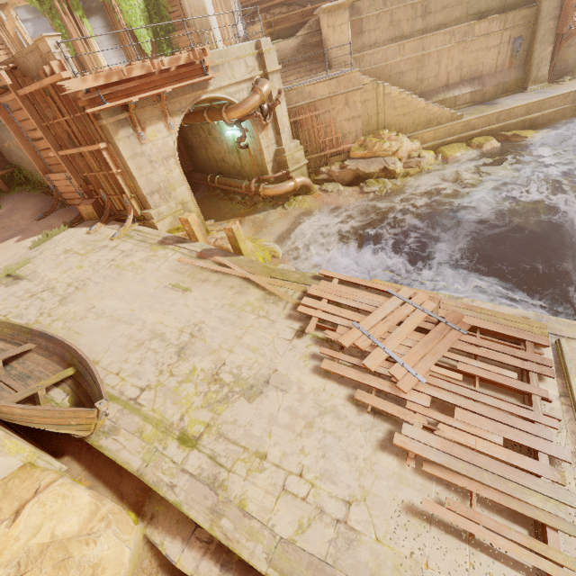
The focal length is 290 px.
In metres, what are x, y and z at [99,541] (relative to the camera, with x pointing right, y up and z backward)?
(-2.77, -3.72, -4.23)

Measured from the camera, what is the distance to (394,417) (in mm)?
5348

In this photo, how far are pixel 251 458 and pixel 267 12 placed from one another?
86.5 ft

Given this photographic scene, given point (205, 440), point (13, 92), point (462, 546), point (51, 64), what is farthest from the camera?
point (13, 92)

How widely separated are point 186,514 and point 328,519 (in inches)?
86.0

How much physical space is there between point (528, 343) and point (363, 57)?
1607cm

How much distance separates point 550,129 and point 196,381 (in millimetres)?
22007

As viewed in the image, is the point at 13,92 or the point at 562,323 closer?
the point at 562,323

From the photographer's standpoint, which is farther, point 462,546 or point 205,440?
point 205,440

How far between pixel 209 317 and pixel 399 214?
988 cm

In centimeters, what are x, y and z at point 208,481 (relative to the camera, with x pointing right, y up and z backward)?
(-132, -322, -478)

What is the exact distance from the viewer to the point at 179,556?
14.7 feet

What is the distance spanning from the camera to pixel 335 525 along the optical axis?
4.27 m

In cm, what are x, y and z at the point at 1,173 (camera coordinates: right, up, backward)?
(-1265, 506, -1271)

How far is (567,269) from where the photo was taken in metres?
8.95

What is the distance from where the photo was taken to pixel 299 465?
4.86m

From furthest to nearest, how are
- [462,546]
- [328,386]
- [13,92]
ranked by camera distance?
[13,92], [328,386], [462,546]

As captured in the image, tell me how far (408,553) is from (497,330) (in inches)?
183

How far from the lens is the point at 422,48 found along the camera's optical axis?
15227 millimetres

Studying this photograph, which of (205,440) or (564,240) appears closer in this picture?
(205,440)

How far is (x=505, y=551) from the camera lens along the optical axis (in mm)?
3857

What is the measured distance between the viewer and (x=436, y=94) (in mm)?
16453

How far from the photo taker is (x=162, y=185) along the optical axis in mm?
10969
